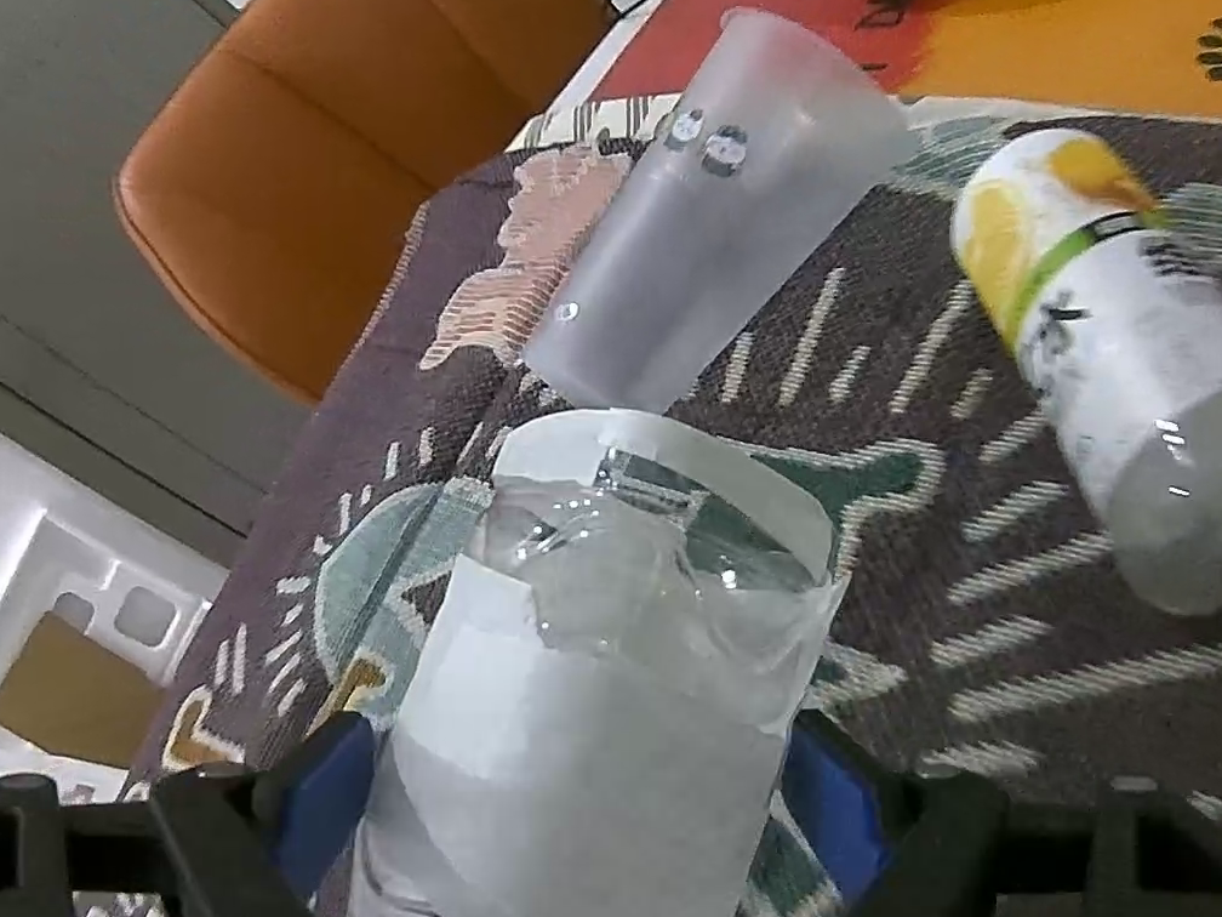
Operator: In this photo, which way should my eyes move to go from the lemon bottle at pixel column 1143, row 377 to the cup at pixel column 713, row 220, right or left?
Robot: Left
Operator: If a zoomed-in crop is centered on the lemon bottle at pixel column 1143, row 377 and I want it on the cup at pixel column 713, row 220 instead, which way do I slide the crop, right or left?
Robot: Left
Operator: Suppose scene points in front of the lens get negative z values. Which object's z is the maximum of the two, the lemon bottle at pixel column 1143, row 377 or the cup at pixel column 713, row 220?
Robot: The lemon bottle
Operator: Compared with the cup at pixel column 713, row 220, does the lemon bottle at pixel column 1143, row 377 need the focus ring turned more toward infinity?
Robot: No
